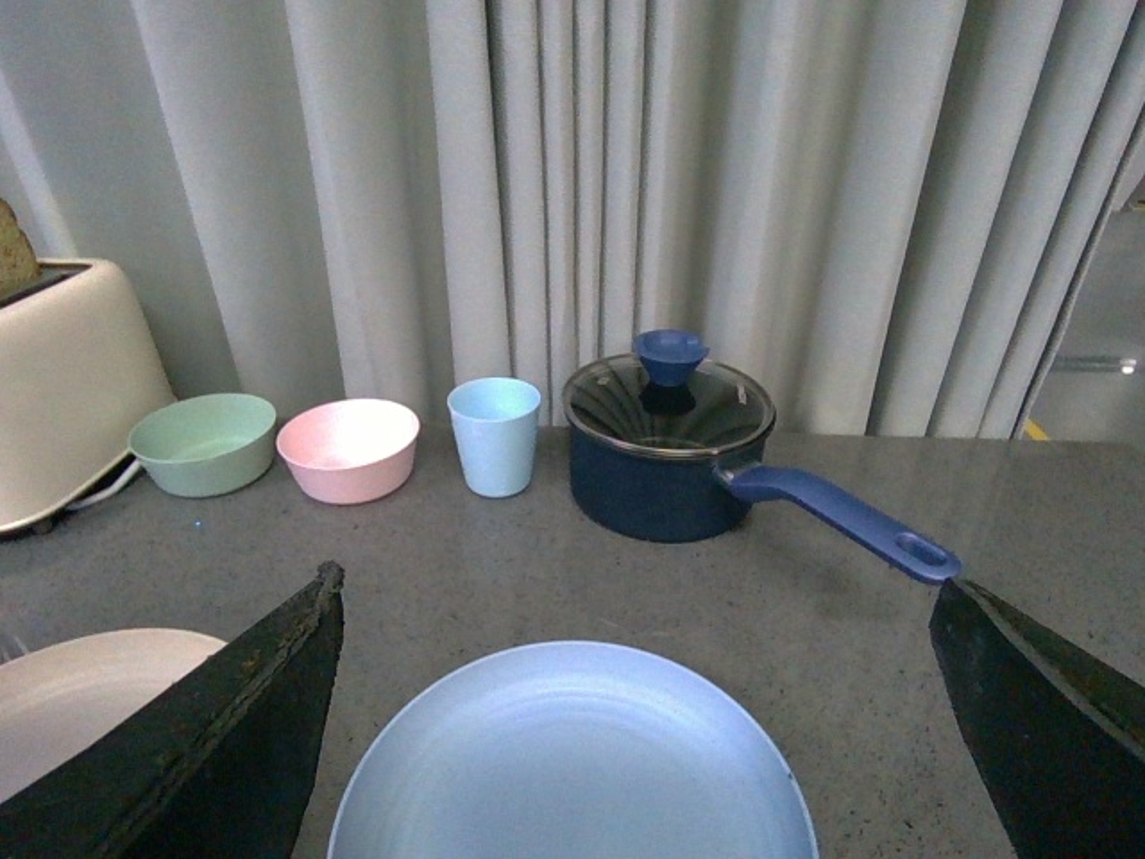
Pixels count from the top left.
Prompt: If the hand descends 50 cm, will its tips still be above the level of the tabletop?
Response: Nope.

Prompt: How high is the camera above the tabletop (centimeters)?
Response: Approx. 34.5 cm.

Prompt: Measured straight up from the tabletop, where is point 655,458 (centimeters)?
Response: Approx. 8.5 cm.

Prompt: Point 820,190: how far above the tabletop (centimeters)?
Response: Approx. 23.4 cm.

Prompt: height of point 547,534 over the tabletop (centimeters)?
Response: Approx. 0.0 cm.

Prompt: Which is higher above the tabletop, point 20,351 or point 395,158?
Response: Point 395,158.

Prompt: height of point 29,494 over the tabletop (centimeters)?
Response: Approx. 3.9 cm.

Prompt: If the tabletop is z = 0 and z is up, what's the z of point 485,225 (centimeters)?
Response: Approx. 20.6 cm.

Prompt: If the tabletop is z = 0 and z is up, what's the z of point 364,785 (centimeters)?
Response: Approx. 2.9 cm.

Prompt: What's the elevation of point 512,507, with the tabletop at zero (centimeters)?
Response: Approx. 0.0 cm.

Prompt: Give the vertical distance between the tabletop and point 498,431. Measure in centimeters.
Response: Approx. 7.2 cm.

